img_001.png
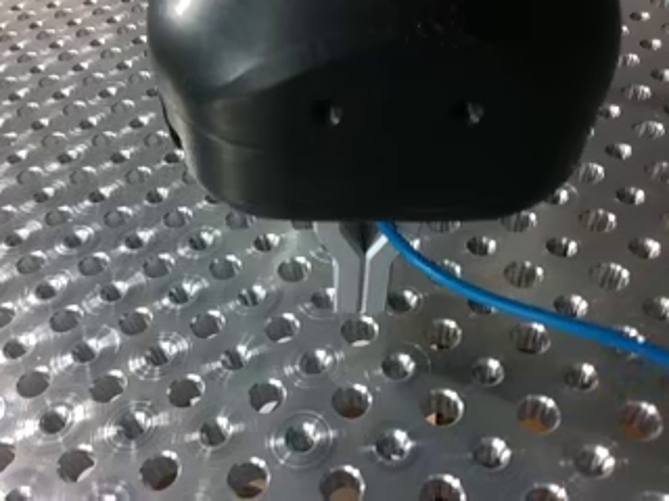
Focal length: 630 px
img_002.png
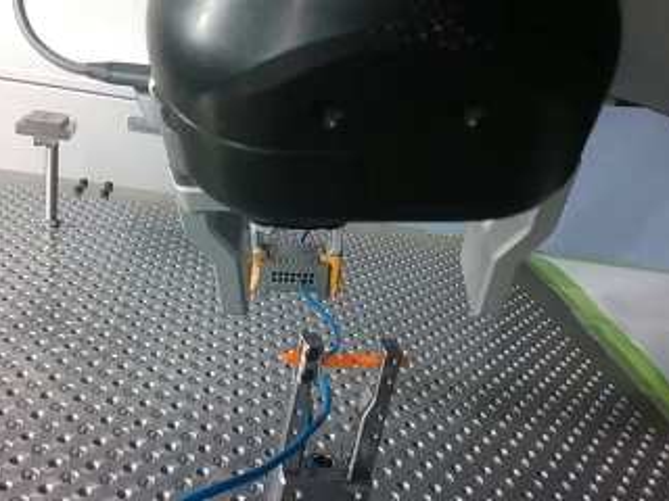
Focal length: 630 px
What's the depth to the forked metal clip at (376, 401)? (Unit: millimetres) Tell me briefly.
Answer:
The camera is 192 millimeters from the forked metal clip at (376, 401).
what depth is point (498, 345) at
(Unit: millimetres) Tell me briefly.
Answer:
It's roughly 585 millimeters from the lens.
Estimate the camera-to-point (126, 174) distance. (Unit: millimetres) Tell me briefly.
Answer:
Roughly 886 millimeters from the viewpoint.
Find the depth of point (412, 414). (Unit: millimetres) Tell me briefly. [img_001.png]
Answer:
Roughly 142 millimeters from the viewpoint.
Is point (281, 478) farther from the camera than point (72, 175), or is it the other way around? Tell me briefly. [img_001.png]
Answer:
Farther: point (72, 175)
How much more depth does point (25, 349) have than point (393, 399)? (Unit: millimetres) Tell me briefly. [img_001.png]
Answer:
That's about 22 millimeters.
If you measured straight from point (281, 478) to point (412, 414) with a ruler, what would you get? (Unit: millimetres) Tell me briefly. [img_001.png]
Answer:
My estimate is 32 millimeters.
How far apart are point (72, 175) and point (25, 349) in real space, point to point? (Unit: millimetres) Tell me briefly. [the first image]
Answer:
Roughly 72 millimeters in a straight line.
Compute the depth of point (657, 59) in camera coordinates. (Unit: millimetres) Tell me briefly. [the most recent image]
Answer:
Around 1217 millimeters.
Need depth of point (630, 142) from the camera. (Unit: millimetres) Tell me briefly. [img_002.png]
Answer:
That's 1184 millimeters.
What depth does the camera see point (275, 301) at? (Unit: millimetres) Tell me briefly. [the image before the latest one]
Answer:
Its depth is about 168 millimeters.
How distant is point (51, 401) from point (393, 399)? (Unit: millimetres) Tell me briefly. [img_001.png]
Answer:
~84 millimeters
